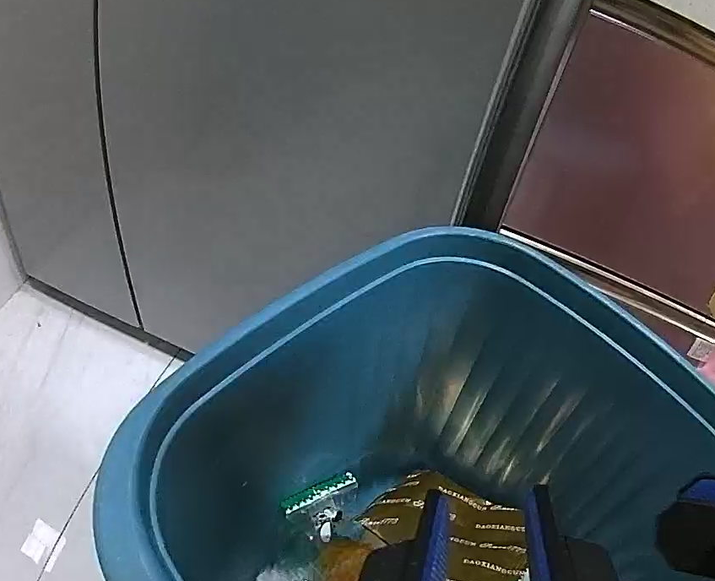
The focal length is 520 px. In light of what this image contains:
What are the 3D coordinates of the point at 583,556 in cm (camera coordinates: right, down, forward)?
(4.2, 5.1, 8.3)

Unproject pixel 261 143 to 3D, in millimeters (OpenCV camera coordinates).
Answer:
(-115, -167, 574)

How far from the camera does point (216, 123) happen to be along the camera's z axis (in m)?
0.577

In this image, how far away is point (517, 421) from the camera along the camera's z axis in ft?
0.803

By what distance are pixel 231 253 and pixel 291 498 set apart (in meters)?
0.501

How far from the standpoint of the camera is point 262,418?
0.195 meters

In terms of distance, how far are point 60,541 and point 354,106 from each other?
2.619 feet

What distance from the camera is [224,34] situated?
50.0 cm

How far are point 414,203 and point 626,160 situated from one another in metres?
0.240

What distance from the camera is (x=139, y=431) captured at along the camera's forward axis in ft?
0.457

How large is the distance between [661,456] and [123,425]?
208 millimetres

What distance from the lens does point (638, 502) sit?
7.87 inches

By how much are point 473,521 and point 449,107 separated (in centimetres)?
36.5

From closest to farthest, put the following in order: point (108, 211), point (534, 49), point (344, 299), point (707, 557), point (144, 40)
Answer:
point (707, 557) < point (344, 299) < point (534, 49) < point (144, 40) < point (108, 211)

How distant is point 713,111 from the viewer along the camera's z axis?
0.425 metres

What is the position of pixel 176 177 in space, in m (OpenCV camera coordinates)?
(-0.244, -0.153, 0.653)

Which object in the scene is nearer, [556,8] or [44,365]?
[556,8]

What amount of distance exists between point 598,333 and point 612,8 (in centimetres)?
40.3

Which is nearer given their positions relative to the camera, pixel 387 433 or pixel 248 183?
pixel 387 433

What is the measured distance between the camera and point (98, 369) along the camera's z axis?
942mm

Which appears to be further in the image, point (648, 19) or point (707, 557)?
point (648, 19)

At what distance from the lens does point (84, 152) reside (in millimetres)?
688

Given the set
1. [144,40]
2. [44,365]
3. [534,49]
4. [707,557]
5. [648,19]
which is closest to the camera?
[707,557]
